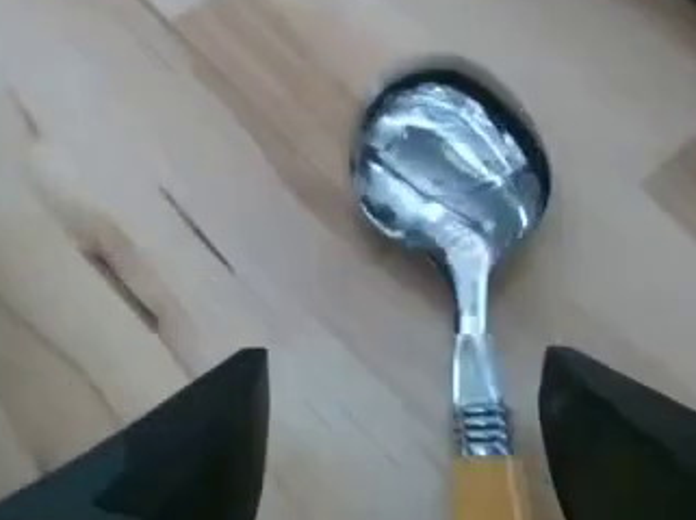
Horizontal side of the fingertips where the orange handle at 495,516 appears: right
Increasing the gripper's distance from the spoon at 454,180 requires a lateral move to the left.
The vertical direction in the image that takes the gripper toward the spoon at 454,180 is up.
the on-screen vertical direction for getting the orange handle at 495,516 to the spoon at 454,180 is up
